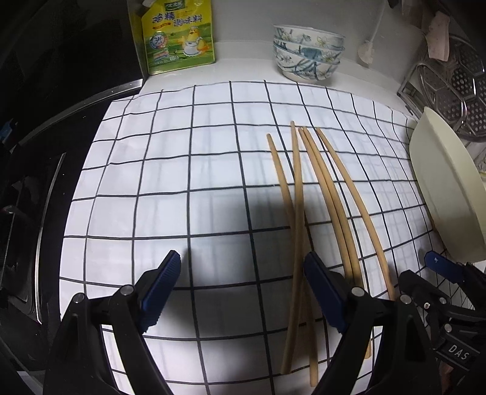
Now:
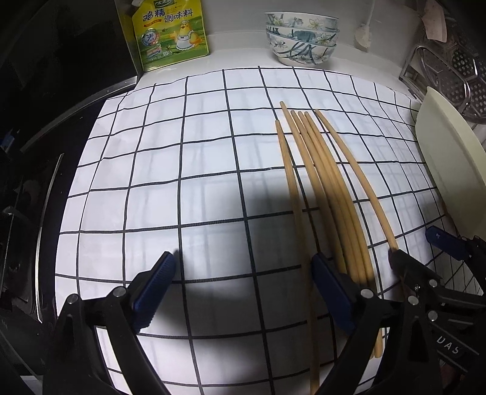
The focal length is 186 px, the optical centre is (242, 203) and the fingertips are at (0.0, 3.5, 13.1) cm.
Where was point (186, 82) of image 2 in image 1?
[193, 91]
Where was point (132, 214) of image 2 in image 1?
[142, 222]
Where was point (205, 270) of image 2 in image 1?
[213, 278]
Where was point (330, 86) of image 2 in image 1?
[331, 103]
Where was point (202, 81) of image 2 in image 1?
[210, 92]
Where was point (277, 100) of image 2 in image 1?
[281, 117]
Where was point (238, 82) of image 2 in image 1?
[244, 95]
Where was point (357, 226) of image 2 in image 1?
[349, 240]
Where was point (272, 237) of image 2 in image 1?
[275, 249]
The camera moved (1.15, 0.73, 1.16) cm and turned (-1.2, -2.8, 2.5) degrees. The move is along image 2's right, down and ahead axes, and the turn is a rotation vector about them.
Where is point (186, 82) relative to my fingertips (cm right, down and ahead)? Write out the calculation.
In image 1: (193, 91)
Lens distortion: too large to triangulate
Depth by eye: about 18.8 cm
Right of the camera: about -7.0 cm
Down from the camera: about -15.1 cm
From the fingertips = (right, down, depth) - fingertips = (-7.0, -15.1, 18.8) - (0.0, 3.5, 13.1) = (-7.0, -18.6, 5.7) cm
Between the fingers? no
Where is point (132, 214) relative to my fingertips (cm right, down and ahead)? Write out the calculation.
In image 1: (142, 222)
Lens distortion: too large to triangulate
Depth by eye: about 12.7 cm
Right of the camera: about -8.5 cm
Down from the camera: about 0.8 cm
From the fingertips = (right, down, depth) - fingertips = (-8.5, 0.8, 12.7) - (0.0, 3.5, 13.1) = (-8.5, -2.7, -0.4) cm
Between the fingers? no
